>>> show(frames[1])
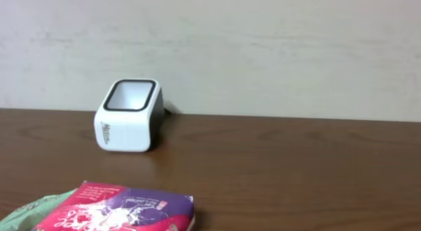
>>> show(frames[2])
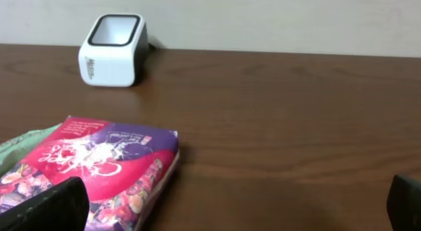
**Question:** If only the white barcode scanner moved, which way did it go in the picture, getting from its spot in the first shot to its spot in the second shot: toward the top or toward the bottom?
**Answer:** toward the top

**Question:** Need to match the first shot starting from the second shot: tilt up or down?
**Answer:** up

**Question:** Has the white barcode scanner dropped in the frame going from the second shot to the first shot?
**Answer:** yes

